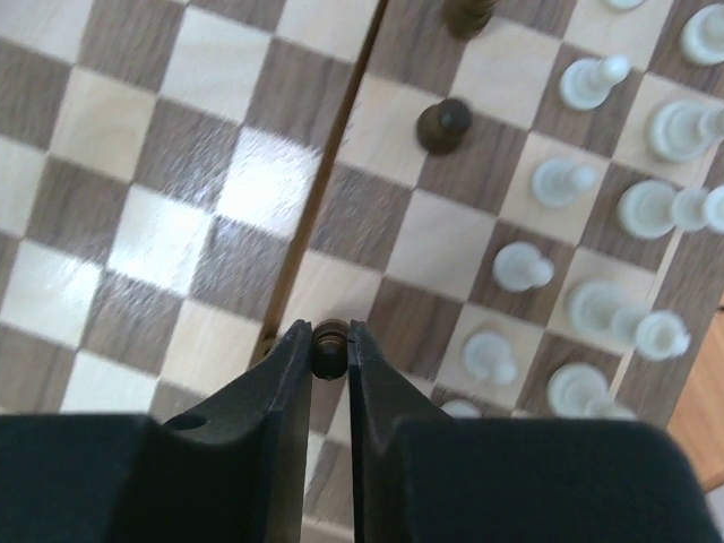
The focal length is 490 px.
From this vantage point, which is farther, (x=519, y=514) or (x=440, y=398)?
(x=440, y=398)

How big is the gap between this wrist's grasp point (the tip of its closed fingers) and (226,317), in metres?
0.041

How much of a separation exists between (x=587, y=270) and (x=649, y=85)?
65mm

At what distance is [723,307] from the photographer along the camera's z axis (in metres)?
0.187

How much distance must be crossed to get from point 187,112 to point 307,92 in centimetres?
4.0

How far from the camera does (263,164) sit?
0.162m

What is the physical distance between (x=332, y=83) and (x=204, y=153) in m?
0.048

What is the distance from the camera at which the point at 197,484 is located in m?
0.044

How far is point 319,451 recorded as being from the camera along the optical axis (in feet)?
0.568

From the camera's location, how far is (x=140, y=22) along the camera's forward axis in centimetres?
15.6

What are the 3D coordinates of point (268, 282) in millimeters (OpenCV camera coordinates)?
(-32, 4, 166)

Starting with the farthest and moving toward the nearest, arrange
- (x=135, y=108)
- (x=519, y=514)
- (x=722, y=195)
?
(x=135, y=108), (x=722, y=195), (x=519, y=514)

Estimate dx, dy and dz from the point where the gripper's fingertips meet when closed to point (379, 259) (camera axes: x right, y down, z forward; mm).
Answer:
(15, -23, 17)

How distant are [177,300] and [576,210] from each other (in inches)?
5.51

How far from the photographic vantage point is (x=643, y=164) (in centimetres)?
16.5

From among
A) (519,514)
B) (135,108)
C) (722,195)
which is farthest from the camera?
(135,108)

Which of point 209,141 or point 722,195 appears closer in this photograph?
point 722,195

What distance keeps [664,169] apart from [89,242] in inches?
7.76

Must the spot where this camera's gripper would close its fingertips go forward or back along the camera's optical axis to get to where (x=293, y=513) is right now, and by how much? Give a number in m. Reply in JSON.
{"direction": "back", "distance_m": 0.063}

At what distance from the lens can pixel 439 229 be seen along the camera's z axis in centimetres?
16.6

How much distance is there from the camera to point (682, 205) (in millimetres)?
141

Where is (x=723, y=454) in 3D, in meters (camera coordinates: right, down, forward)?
(0.151, 0.076, 0.205)

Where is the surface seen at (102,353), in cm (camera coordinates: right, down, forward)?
(-9.1, 2.9, 16.8)

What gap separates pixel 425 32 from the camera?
158 millimetres

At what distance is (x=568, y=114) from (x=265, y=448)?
0.149 metres

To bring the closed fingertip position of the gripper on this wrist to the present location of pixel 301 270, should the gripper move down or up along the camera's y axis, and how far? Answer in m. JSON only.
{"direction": "up", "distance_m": 0.019}

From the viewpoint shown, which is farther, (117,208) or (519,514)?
(117,208)
